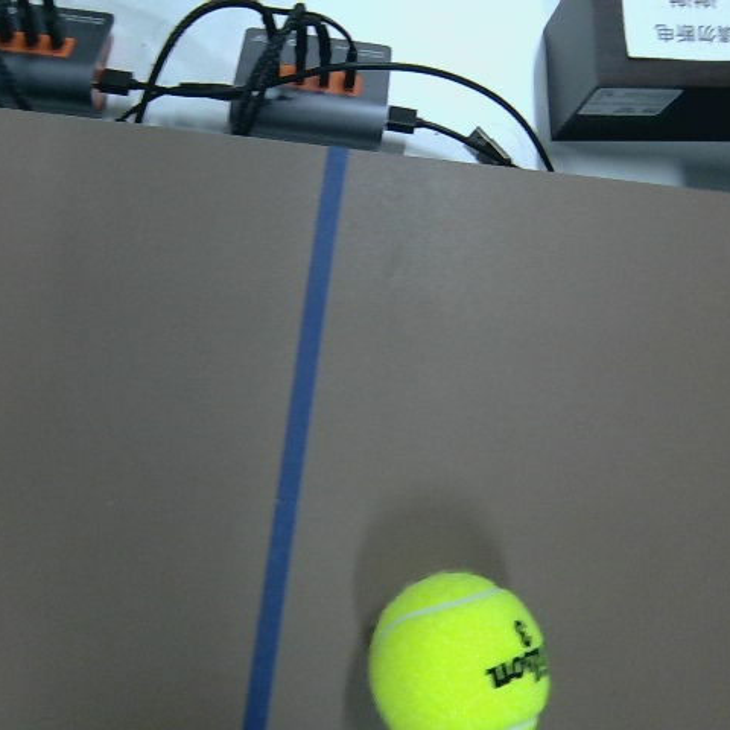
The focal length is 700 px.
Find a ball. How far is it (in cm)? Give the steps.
Location: (457, 645)
Edges: (370, 650), (545, 650)
Size in the image = 545 - 370 = 175 px
Physical size ≈ 6.5 cm
Distance from the camera = focal length × physical size / size in the image = 700 × 6.5 / 175 = 26.0 cm
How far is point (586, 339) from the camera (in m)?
0.332
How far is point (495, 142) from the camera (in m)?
0.430
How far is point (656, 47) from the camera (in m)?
0.393
